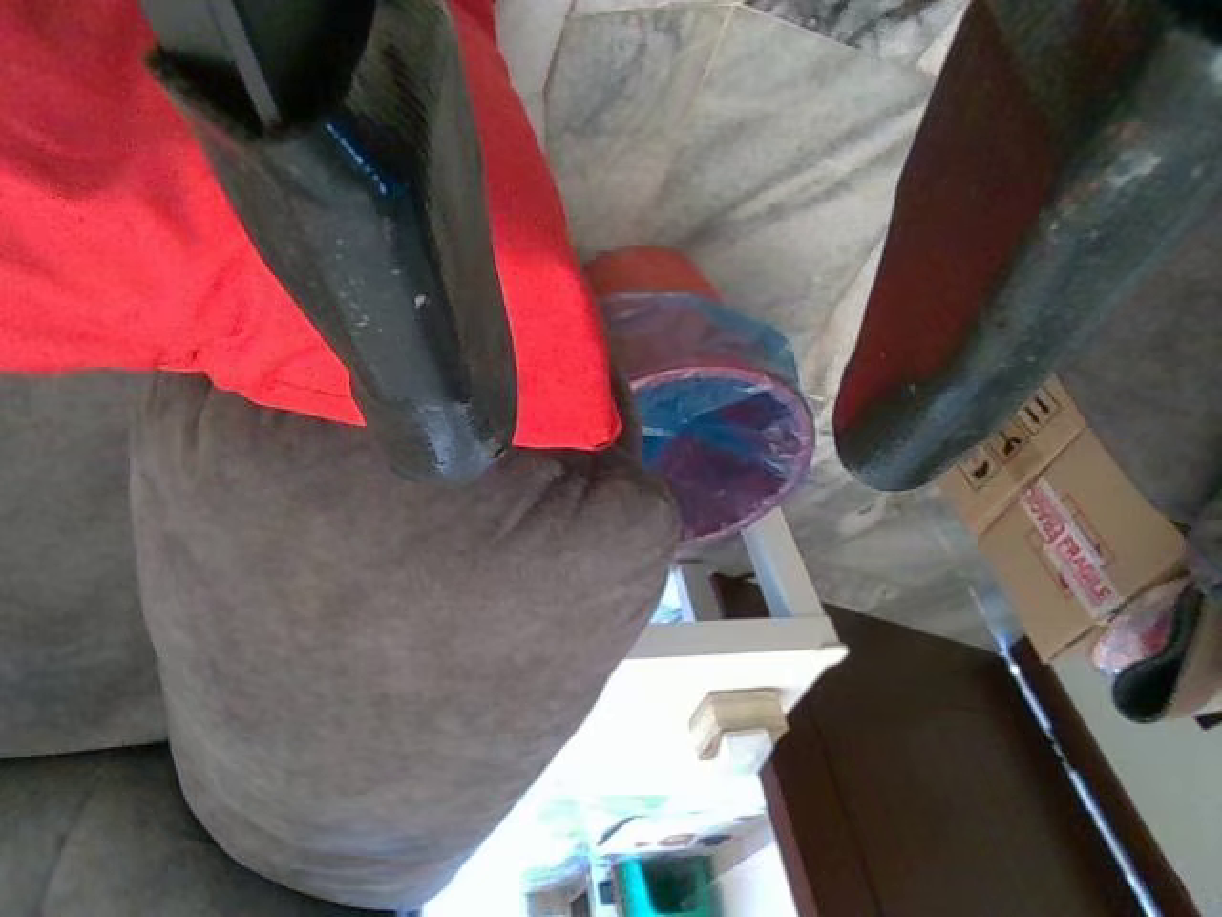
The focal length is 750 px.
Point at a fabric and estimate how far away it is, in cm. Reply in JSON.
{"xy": [384, 648], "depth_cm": 34.7}
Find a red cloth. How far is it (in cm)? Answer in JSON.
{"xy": [128, 262], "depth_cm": 24.8}
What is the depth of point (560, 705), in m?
0.42
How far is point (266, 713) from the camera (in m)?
0.41
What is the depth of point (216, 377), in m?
0.30
